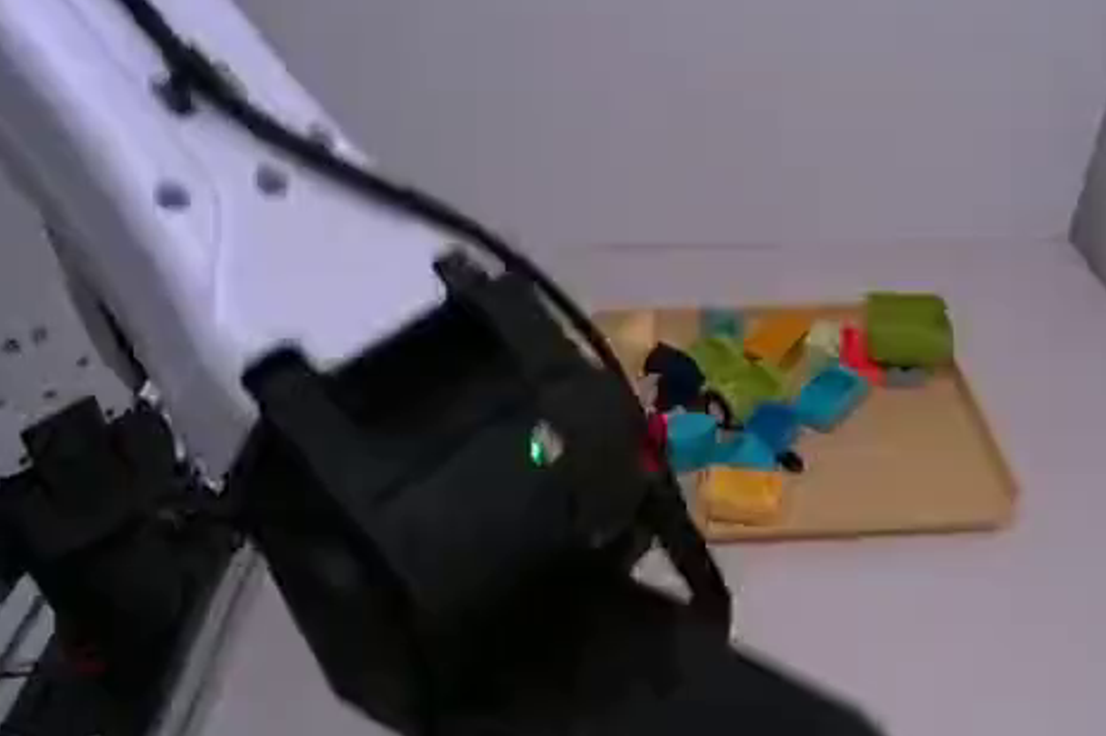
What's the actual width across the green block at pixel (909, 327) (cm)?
6.5 cm
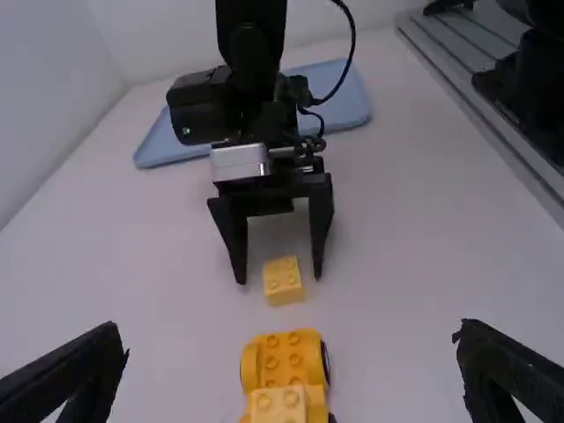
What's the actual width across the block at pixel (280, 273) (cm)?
3.1 cm
